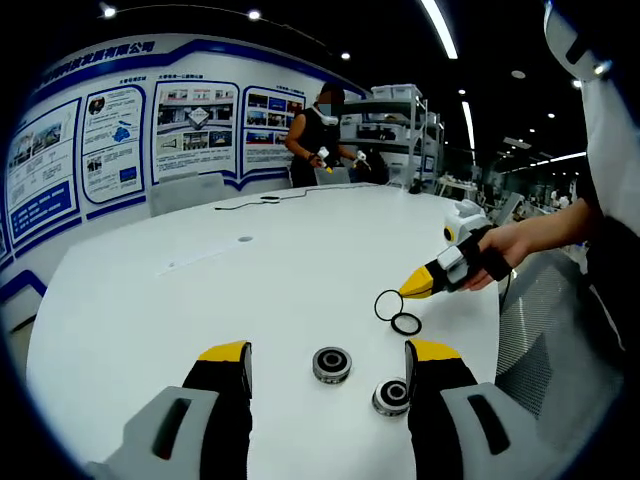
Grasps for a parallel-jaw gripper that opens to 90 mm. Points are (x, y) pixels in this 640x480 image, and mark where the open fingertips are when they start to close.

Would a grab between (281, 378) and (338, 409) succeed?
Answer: No

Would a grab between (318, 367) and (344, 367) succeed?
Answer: No

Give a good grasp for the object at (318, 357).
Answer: [[304, 364], [359, 369]]

